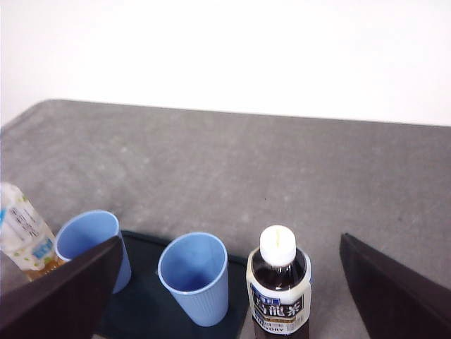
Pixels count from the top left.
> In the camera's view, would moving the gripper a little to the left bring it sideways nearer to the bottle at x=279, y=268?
no
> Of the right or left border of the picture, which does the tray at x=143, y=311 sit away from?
right
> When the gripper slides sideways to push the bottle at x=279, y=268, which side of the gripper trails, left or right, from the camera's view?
left
